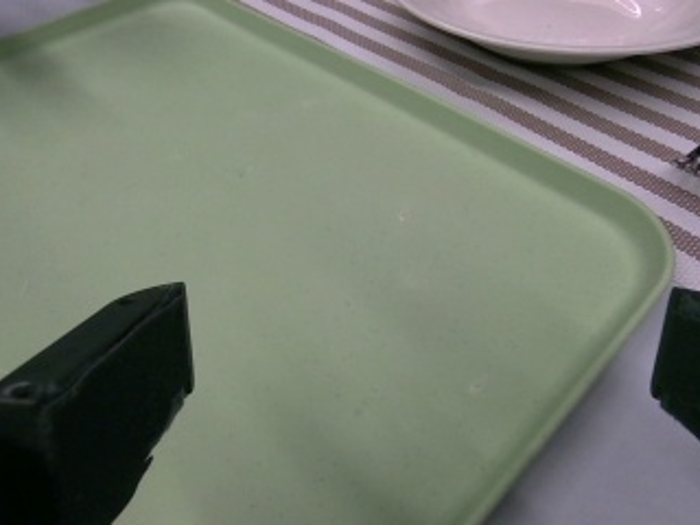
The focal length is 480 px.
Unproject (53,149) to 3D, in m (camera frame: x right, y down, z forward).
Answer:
(-0.151, -0.058, 0.249)

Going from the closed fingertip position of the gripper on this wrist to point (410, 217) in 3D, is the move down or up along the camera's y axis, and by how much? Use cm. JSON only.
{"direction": "up", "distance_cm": 2.5}

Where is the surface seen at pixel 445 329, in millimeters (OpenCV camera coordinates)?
(32, 23, 160)

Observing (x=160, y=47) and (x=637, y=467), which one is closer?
(x=637, y=467)

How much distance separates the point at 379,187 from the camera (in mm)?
207

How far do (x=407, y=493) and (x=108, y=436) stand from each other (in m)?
0.089

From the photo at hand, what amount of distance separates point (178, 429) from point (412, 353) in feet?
0.252

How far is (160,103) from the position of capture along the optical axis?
26.7 centimetres

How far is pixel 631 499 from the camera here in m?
0.123

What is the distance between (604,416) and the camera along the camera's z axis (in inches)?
5.40

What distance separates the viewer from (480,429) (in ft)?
0.452

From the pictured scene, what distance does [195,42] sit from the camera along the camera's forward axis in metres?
0.309

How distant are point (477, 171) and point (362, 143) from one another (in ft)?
0.187

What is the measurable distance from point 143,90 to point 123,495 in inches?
10.32

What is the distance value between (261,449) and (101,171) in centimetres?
16.5

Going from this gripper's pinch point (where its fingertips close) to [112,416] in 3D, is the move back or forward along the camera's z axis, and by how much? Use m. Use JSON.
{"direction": "back", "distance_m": 0.045}

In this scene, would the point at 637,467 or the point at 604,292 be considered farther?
the point at 604,292

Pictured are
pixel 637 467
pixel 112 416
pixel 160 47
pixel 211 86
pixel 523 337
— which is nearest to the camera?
pixel 112 416

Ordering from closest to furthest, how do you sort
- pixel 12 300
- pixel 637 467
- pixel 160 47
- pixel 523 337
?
pixel 637 467
pixel 523 337
pixel 12 300
pixel 160 47

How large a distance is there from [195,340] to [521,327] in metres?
0.112

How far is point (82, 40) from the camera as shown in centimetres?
32.7

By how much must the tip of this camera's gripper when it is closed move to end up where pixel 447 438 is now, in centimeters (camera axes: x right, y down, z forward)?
(1.4, 4.5, 2.6)

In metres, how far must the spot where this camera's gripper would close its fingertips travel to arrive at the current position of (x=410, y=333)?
0.053

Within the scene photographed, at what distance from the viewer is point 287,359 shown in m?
0.160

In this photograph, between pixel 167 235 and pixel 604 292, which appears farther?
pixel 167 235

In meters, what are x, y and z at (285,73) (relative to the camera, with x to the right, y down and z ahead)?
(-0.037, -0.109, 0.274)

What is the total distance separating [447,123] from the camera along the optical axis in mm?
222
